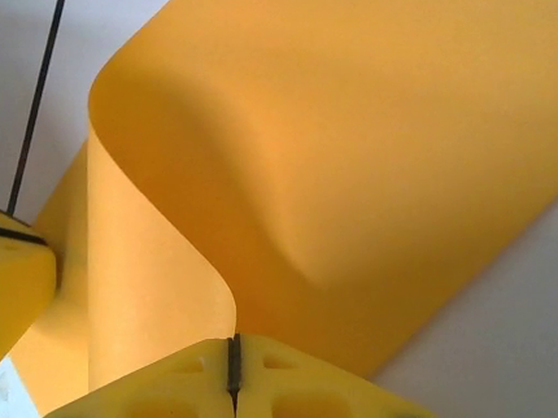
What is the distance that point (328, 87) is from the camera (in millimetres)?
108

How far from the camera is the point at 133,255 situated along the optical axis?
10.9 centimetres

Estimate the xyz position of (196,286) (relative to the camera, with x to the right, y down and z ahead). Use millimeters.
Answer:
(-17, 16, 107)

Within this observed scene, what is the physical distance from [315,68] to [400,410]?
6.9 centimetres

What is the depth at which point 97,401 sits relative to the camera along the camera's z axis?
2.68 inches

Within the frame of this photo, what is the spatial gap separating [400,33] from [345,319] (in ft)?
0.189

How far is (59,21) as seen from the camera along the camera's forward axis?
14.8cm

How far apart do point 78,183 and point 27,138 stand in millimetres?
28

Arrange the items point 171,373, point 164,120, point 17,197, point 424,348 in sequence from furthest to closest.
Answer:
point 17,197
point 164,120
point 424,348
point 171,373

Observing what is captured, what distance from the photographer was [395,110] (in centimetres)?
10.2

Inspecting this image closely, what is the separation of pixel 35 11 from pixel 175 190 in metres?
0.087

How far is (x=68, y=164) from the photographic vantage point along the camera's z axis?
0.145 m

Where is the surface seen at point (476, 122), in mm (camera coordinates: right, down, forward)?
(35, -16, 96)

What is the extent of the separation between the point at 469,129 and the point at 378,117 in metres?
0.017

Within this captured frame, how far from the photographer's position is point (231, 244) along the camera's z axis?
114 mm

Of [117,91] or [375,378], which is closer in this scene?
[375,378]

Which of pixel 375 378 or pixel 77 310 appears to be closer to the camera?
pixel 375 378

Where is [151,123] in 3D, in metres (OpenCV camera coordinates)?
(-0.032, -0.021, 0.123)

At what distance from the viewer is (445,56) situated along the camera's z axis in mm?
98

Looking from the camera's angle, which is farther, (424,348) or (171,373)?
(424,348)

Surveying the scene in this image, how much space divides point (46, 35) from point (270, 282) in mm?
107

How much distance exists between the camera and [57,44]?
0.148m

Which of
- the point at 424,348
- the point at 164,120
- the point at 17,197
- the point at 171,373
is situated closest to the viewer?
the point at 171,373
